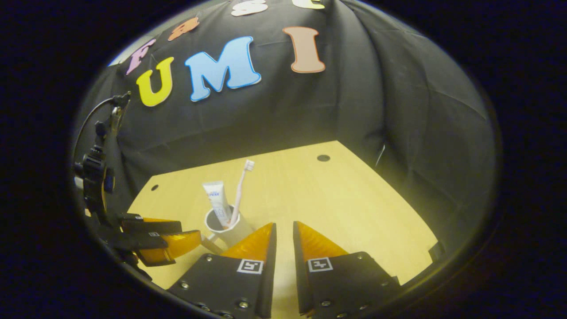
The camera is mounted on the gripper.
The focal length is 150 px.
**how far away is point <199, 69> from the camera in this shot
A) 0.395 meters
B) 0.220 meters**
A) 0.395 meters

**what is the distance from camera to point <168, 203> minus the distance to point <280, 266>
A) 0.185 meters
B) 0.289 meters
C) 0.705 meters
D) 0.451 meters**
A) 0.185 meters

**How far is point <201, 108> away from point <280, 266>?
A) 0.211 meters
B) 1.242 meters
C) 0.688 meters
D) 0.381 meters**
C) 0.688 meters

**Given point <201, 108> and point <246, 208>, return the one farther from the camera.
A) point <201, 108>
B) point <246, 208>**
A) point <201, 108>

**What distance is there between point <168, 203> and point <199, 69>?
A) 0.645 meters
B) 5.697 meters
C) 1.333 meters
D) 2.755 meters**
A) 0.645 meters

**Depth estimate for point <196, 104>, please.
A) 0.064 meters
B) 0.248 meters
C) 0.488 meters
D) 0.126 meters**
C) 0.488 meters

